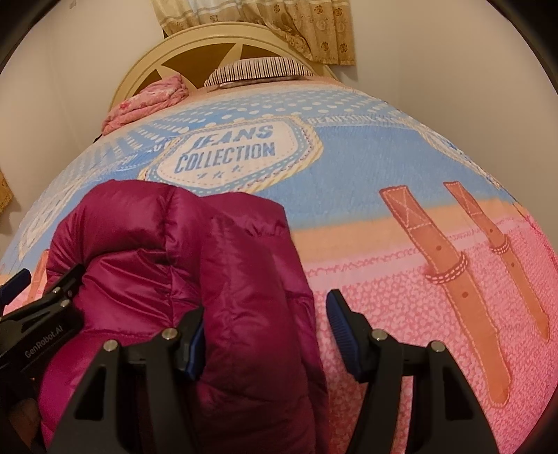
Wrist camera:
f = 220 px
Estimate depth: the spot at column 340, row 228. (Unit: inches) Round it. The camera is 8 in from the spot at column 340, row 228.
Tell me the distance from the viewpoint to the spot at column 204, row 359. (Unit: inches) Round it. 3 in, roughly.
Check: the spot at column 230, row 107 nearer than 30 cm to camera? no
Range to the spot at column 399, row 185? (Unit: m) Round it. It's about 0.23 m away.
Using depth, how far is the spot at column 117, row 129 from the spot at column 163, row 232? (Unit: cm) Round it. I get 129 cm.
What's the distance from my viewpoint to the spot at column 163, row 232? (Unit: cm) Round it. I'd estimate 12 cm.
